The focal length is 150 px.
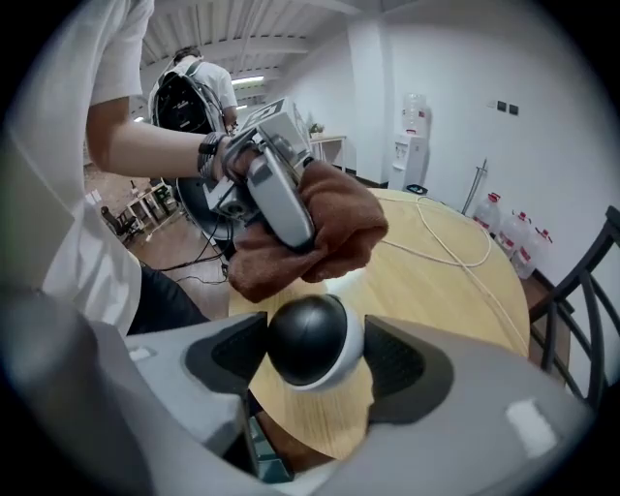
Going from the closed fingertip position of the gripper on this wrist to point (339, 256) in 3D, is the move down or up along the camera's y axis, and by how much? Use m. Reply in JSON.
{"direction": "up", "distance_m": 0.046}

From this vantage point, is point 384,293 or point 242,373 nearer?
point 242,373

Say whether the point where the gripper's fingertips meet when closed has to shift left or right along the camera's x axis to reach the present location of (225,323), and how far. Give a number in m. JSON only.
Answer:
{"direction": "left", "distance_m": 0.048}

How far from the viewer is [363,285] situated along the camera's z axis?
8.13 inches

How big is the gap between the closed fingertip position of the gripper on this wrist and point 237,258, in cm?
6.8

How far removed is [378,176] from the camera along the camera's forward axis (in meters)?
1.862

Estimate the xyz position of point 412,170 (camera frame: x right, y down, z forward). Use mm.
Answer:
(1109, -842, 1345)

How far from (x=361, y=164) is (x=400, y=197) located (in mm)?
2051

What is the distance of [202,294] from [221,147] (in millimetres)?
1474

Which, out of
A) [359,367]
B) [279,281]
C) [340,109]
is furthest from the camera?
[340,109]

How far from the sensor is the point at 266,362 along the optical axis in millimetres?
142

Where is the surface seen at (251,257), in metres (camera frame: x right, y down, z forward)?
(-0.046, 0.009, 0.106)

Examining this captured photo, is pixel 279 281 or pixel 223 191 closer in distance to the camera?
pixel 279 281

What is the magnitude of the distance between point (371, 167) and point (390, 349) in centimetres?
233.6

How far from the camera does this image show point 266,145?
0.387 ft

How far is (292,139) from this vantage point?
13.9 cm

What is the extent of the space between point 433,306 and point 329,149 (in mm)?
3165

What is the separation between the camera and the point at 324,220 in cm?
9.2

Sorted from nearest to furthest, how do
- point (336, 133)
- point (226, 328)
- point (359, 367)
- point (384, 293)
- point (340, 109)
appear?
point (226, 328)
point (359, 367)
point (384, 293)
point (340, 109)
point (336, 133)

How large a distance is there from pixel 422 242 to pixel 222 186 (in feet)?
1.130

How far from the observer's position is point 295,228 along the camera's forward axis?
0.096 meters

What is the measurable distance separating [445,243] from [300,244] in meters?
0.314

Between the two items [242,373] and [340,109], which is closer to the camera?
[242,373]

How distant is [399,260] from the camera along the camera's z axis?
0.231 m

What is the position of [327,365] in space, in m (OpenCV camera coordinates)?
(0.010, 0.076, 0.077)

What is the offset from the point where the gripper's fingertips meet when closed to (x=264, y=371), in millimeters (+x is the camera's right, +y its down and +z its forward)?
(-48, 93, 28)

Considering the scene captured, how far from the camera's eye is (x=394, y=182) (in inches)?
61.83
